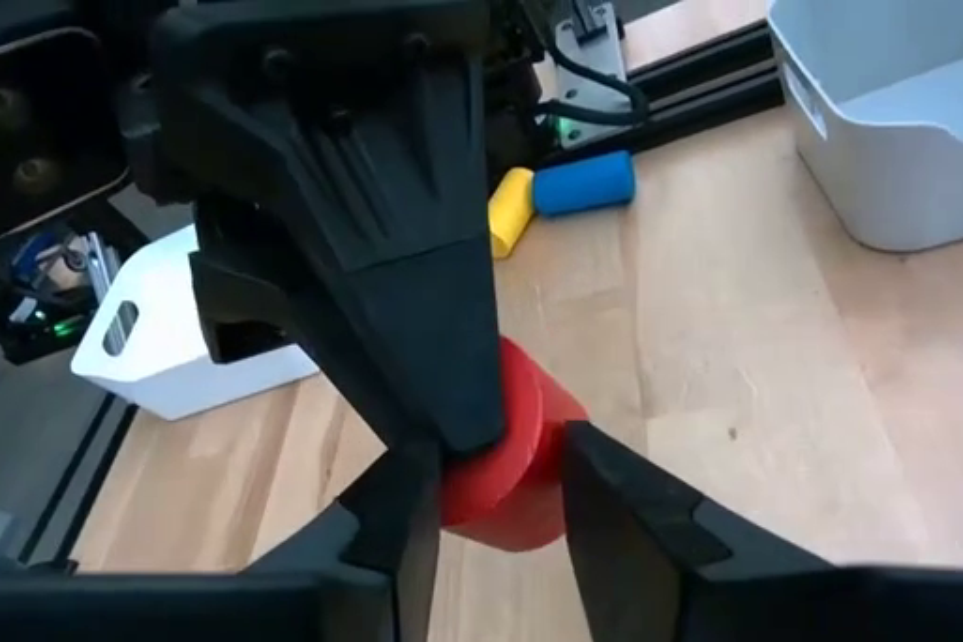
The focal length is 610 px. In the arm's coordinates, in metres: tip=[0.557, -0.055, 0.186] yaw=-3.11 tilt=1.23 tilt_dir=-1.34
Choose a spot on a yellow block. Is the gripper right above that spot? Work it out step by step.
Yellow block: at (509, 205)
Spot straight below the gripper: (502, 444)
Gap right in the picture ~ -0.033 m
Gap up in the picture ~ 0.304 m
Picture right, in the arm's axes = (cos(yaw), sin(yaw)) = (cos(-3.11), sin(-3.11)) = (-1.000, -0.032)
Picture up, in the arm's axes = (-sin(yaw), cos(yaw)) = (0.032, -1.000)
Move = gap right * picture right + gap up * picture up = -0.033 * (-1.000, -0.032) + 0.304 * (0.032, -1.000) = (0.043, -0.303) m
Goal = tip + move = (0.557, -0.055) + (0.043, -0.303) = (0.600, -0.358) m
Distance to move = sqrt(0.043**2 + (-0.303)**2) = 0.306 m
Lined up (within 0.02 m)? 0.306 >= 0.02, so no
